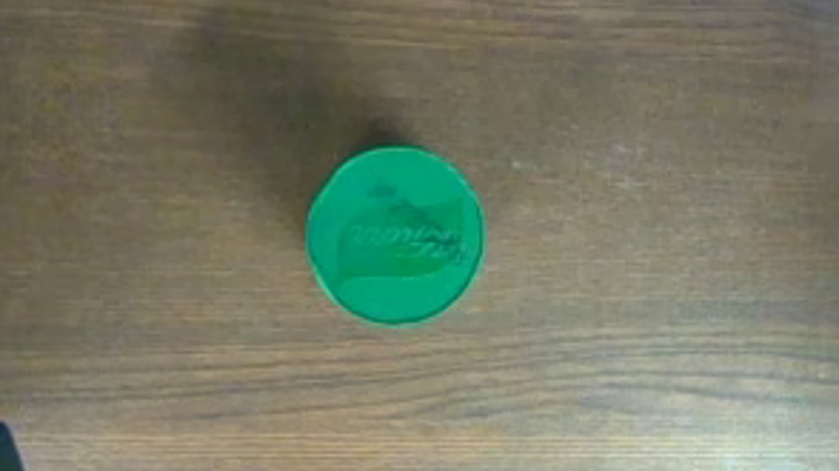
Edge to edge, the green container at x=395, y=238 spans 6.4 cm.
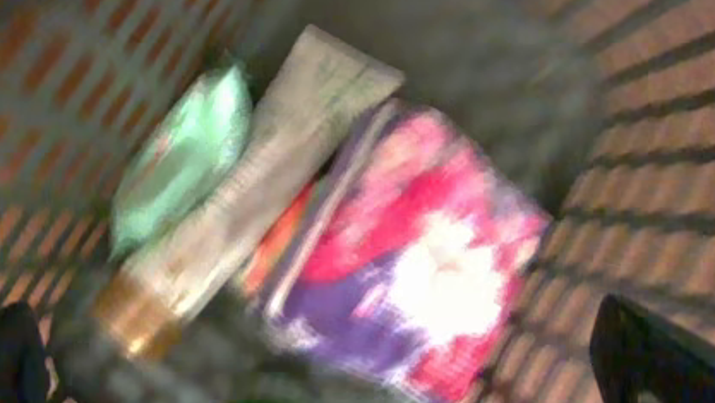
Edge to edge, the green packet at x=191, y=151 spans 4.5 cm.
